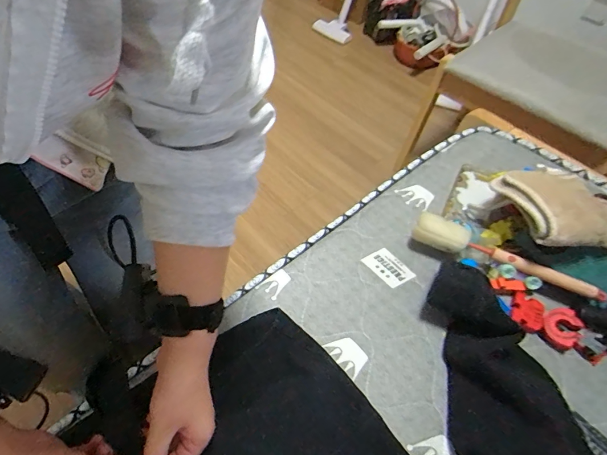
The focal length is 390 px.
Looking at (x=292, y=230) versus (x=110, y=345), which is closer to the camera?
(x=110, y=345)

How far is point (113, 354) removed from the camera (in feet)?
1.57

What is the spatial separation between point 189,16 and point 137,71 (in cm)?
9.0

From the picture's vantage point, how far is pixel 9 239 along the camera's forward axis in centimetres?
41.2

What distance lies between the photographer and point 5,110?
161mm

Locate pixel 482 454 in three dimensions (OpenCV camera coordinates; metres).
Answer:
(0.205, 0.265, 0.476)

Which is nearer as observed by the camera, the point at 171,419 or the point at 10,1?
the point at 10,1

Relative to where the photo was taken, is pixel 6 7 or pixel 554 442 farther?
pixel 554 442

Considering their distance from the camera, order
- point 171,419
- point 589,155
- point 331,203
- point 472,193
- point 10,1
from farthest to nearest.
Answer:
point 331,203 > point 589,155 > point 472,193 > point 171,419 > point 10,1

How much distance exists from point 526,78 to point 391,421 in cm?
103.9

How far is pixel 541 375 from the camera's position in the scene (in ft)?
1.69

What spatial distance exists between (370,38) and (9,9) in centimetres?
206.0

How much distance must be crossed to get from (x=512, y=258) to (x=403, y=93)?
1.27 metres

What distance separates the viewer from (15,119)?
0.17 meters

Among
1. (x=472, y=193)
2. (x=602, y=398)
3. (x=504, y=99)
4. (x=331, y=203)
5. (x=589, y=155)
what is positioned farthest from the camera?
(x=331, y=203)

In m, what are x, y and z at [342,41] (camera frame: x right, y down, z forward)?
(0.183, -0.916, 1.944)

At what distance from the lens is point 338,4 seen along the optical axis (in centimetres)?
201.3

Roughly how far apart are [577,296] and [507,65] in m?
0.84

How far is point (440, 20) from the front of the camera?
5.751 feet

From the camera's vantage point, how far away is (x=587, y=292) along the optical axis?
1.942 feet

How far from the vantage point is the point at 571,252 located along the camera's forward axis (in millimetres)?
609

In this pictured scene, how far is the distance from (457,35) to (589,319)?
59.78 inches

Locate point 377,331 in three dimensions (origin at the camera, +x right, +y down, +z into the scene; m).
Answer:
(0.104, 0.151, 0.573)
